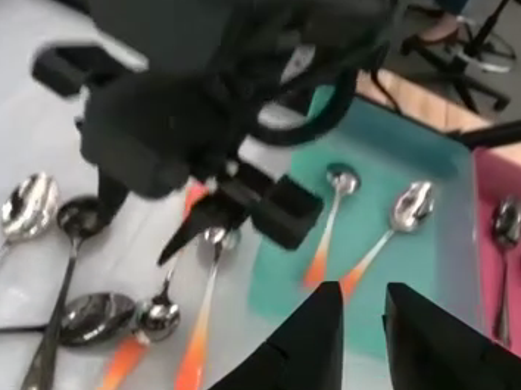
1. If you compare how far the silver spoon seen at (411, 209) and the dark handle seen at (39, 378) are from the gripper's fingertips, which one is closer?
The dark handle.
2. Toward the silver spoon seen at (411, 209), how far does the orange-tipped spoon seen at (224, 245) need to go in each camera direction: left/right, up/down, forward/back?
6.9 inches right, 1.3 inches up and 3.4 inches forward.
